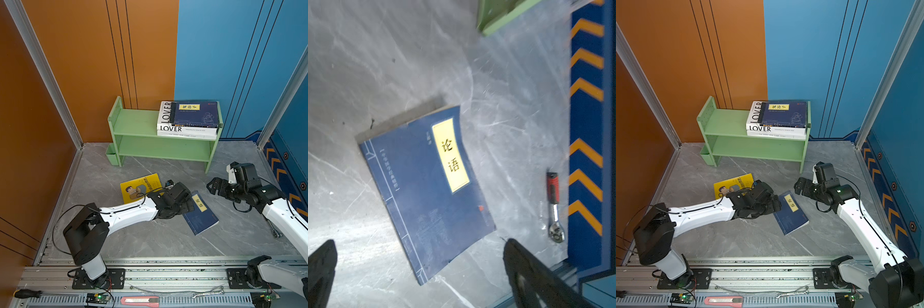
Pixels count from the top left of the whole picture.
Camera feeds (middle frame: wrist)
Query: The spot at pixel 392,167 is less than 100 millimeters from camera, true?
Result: no
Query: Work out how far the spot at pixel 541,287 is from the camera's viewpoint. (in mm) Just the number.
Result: 80
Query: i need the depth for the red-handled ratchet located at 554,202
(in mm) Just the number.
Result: 451
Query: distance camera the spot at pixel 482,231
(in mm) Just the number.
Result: 269
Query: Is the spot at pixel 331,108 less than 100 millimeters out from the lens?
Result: no
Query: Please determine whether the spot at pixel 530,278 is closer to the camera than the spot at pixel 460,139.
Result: yes
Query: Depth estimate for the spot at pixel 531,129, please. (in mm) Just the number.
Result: 415
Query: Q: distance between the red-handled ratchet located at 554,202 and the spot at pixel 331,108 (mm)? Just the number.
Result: 470
